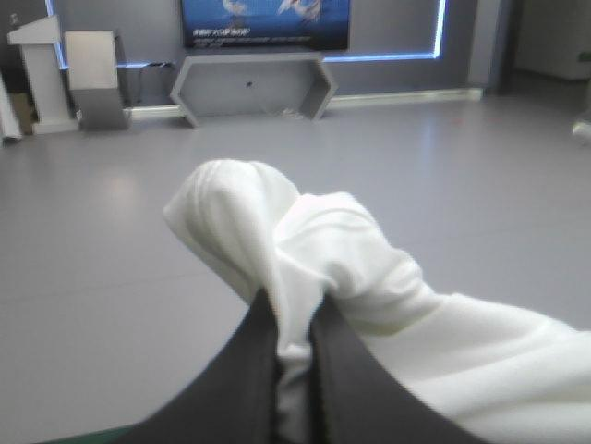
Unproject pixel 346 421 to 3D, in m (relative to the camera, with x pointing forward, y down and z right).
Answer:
(0.063, 0.030, 0.008)

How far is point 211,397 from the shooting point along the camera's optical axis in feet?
0.230

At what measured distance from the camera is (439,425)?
0.206 ft

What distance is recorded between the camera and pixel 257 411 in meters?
0.067

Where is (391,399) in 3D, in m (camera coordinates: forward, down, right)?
(0.070, 0.030, 0.015)

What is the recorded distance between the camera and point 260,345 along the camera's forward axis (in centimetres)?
8.7

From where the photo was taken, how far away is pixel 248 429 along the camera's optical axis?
6.1cm

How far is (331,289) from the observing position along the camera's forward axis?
0.131 m

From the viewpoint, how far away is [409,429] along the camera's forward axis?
0.200 ft

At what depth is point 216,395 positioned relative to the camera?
0.071 meters

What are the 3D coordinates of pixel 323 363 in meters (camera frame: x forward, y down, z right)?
(0.081, 0.029, 0.006)

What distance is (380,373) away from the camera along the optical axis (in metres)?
0.079
